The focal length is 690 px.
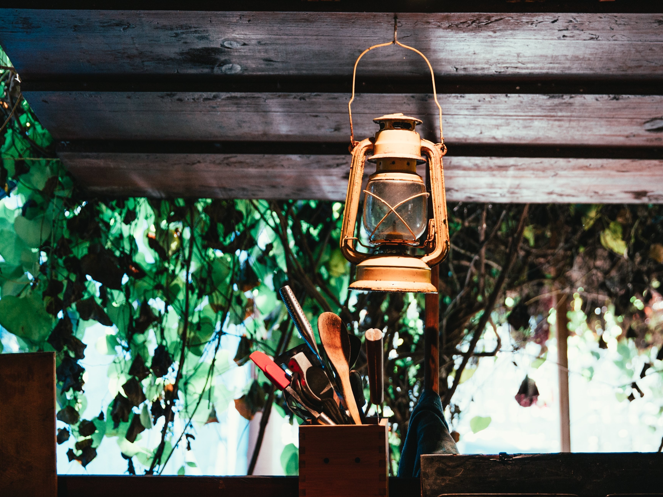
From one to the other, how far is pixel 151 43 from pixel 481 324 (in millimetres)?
1710

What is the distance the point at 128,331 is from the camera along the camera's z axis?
2.47m

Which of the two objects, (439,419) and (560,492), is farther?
(439,419)

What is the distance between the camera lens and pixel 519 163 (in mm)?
1861

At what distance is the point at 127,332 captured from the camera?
8.12 feet

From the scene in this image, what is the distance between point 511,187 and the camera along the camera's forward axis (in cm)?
201

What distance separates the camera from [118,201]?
2.38 m

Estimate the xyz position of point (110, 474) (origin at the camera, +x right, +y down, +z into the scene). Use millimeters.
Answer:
(-553, 568, 1762)

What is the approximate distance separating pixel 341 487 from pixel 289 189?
105 cm

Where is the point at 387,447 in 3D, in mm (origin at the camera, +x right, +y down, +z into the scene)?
(101, 360, 1239)

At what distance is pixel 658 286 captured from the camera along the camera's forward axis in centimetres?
294

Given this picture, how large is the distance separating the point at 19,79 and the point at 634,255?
2.41m

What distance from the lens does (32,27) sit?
4.90ft

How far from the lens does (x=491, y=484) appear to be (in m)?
1.29

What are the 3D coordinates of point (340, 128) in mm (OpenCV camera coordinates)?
(25, -312, 1790)

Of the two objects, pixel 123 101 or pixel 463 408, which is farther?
pixel 463 408

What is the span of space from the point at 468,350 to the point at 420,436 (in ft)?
3.81

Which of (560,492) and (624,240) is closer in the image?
(560,492)

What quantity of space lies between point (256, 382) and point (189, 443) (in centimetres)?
33

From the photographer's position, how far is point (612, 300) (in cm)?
291

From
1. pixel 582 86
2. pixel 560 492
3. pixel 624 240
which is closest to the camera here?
pixel 560 492

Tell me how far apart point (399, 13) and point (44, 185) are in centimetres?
141

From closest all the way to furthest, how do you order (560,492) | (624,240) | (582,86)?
(560,492) → (582,86) → (624,240)
